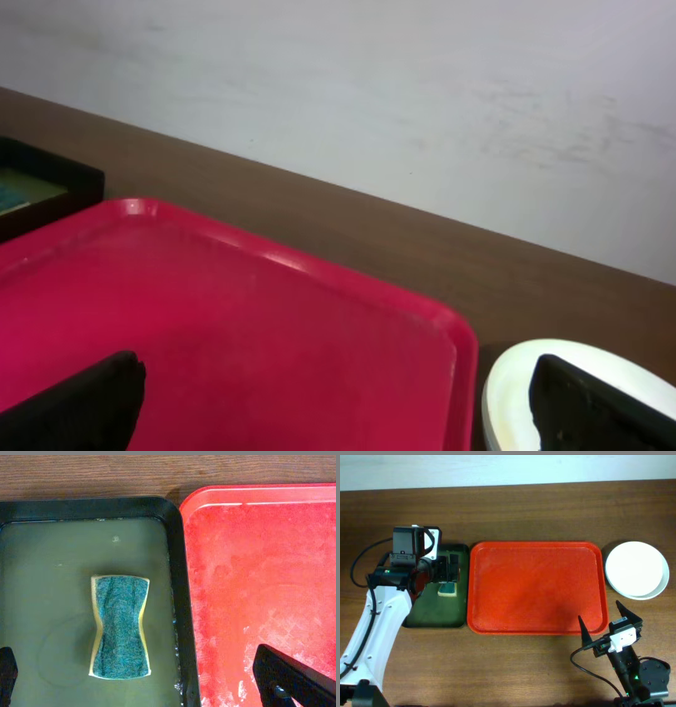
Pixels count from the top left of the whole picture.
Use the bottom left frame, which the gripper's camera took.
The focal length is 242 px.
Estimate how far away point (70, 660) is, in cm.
23.2
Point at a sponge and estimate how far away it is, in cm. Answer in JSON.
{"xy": [120, 624], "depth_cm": 21.8}
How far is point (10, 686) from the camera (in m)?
0.091
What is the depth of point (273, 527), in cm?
27.4
